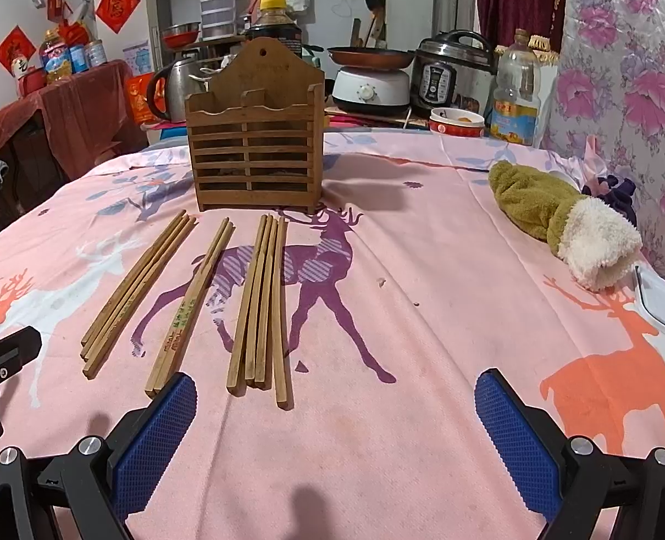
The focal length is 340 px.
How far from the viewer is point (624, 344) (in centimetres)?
18.4

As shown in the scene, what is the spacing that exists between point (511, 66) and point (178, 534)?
881 millimetres

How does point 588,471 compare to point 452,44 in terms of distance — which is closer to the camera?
point 588,471

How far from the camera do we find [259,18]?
338mm

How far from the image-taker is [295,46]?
345 millimetres

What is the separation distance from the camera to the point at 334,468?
0.457 ft

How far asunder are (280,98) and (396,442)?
35.9cm

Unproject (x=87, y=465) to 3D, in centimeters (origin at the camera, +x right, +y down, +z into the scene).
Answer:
(-5.7, 4.4, 5.2)

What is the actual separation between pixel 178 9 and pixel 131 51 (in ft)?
1.640

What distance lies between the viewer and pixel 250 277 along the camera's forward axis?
254 mm

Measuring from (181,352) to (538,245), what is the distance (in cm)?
34.3

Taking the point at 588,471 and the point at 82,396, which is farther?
the point at 82,396

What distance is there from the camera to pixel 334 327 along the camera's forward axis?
217 millimetres

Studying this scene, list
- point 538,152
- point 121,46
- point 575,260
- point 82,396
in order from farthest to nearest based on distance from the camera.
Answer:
point 121,46, point 538,152, point 575,260, point 82,396

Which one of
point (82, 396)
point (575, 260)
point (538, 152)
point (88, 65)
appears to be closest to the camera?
point (82, 396)

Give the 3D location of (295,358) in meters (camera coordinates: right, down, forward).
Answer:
(-0.022, 0.053, 0.197)

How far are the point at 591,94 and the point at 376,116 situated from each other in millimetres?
580

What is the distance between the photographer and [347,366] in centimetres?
19.1

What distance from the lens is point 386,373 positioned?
18.6cm

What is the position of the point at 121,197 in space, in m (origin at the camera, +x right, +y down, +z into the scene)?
(-0.310, -0.108, 0.420)

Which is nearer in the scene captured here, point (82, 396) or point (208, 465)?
point (208, 465)

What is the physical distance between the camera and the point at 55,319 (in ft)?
0.691

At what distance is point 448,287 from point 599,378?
13.5 cm
